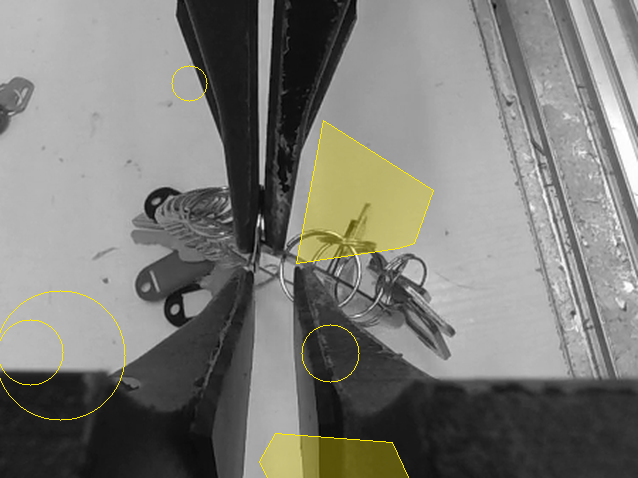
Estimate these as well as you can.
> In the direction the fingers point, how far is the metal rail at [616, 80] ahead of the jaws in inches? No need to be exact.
6 inches
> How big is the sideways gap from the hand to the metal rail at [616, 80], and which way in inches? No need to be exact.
7 inches right
